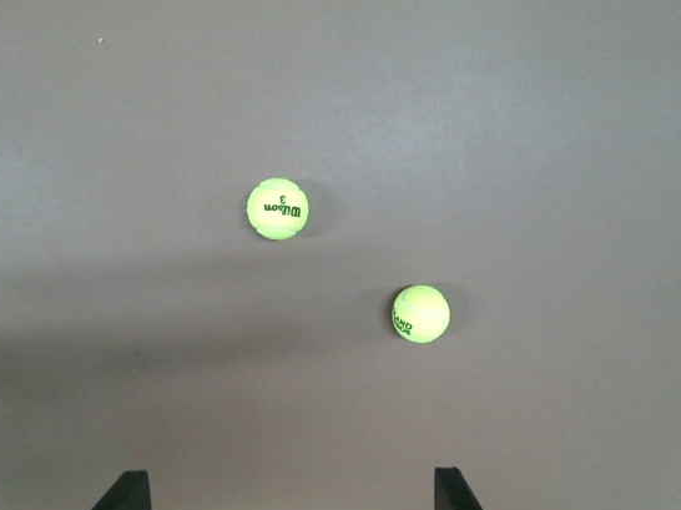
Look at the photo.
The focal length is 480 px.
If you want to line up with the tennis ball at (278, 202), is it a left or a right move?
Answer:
left
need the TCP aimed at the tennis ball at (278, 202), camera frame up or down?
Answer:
up
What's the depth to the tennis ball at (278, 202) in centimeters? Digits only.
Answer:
51.7
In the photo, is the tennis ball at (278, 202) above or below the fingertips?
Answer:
above
